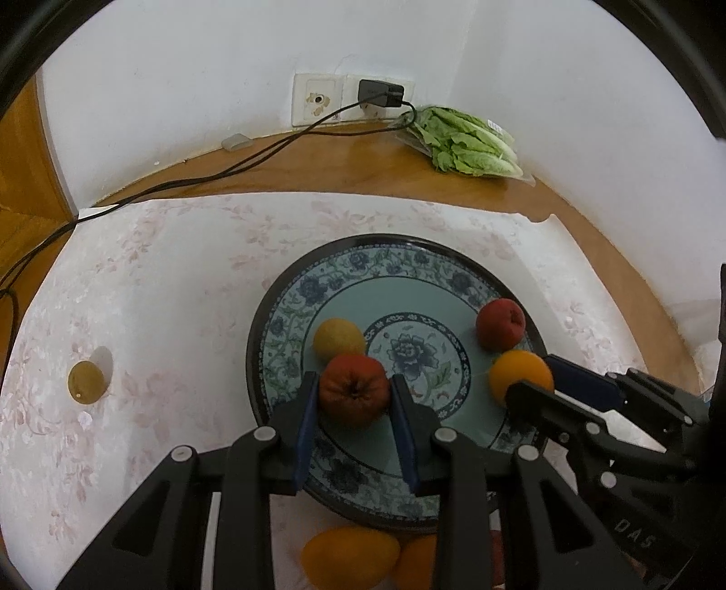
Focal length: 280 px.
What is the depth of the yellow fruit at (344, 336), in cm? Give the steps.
Actual size ≈ 2.4 cm
Endpoints: (312, 344), (362, 333)
Size in pixels = sqrt((362 - 312)^2 + (344 - 333)^2) = 51 px
Depth = focal length * actual size / size in pixels = 280 * 2.4 / 51 = 13.2 cm
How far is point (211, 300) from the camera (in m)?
0.156
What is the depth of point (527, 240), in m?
0.253
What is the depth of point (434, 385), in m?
0.140
